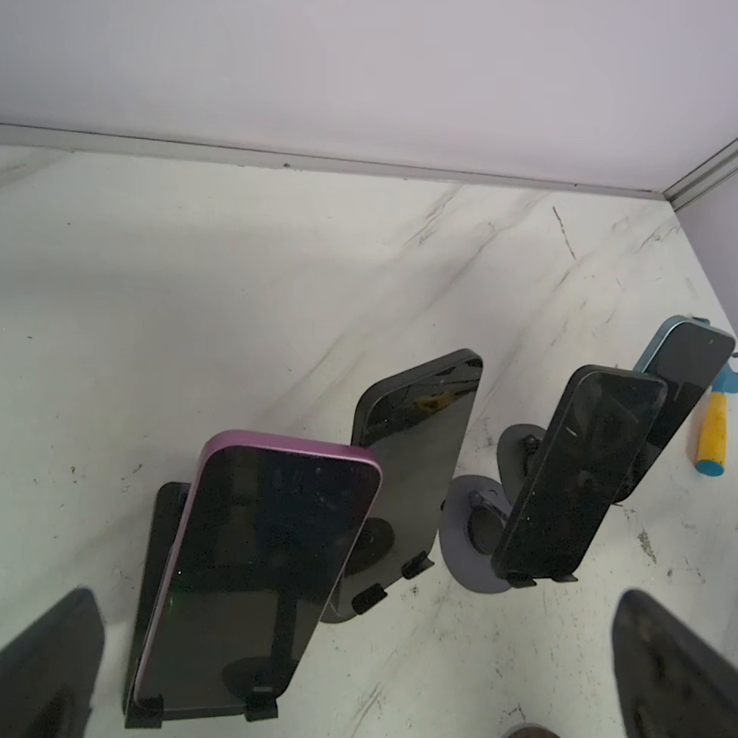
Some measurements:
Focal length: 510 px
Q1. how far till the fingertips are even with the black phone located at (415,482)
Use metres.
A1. About 0.134 m

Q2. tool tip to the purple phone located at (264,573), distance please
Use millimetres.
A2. About 137 mm

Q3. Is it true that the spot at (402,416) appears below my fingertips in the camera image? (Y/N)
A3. N

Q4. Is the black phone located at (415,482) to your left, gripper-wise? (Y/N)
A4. N

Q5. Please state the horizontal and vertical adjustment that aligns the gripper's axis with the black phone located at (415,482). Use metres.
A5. Right: 0.025 m, down: 0.092 m

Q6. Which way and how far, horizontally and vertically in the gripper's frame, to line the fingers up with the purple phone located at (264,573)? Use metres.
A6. Left: 0.043 m, down: 0.096 m

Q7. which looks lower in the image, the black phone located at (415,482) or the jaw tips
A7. The jaw tips

